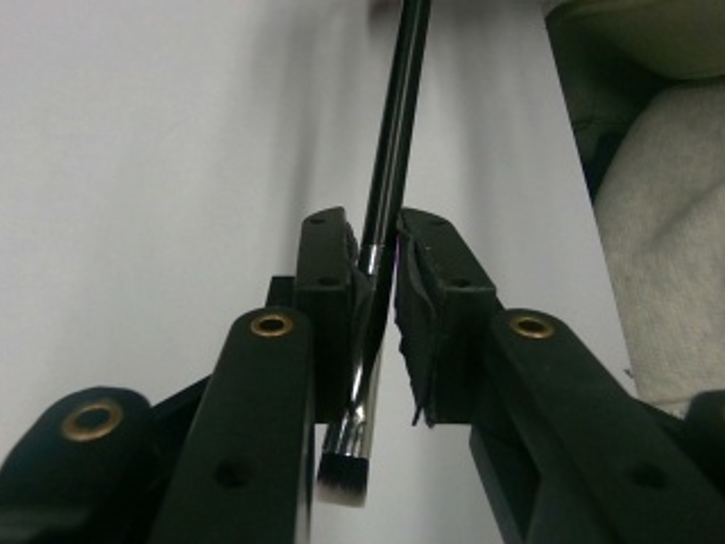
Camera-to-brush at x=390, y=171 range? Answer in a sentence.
The picture puts the brush at x=390, y=171 at a depth of 11.0 cm.
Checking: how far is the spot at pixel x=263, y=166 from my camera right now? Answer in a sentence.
The spot at pixel x=263, y=166 appears at a camera distance of 21.3 cm.
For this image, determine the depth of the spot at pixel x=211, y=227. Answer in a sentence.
Along the camera's viewing axis, the spot at pixel x=211, y=227 is 19.5 cm out.
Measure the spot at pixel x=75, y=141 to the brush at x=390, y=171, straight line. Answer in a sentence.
The vector from the spot at pixel x=75, y=141 to the brush at x=390, y=171 has a length of 17.4 cm.
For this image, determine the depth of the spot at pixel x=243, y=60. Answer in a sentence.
The estimated depth of the spot at pixel x=243, y=60 from the camera is 24.6 cm.
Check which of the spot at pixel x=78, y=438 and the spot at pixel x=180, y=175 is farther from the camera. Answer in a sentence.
In terms of distance to the camera, between the spot at pixel x=78, y=438 and the spot at pixel x=180, y=175 the larger belongs to the spot at pixel x=180, y=175.
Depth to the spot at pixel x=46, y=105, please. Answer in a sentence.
From where the picture was taken, the spot at pixel x=46, y=105 is about 22.2 cm away.
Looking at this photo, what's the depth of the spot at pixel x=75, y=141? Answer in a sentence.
The depth of the spot at pixel x=75, y=141 is 21.3 cm.
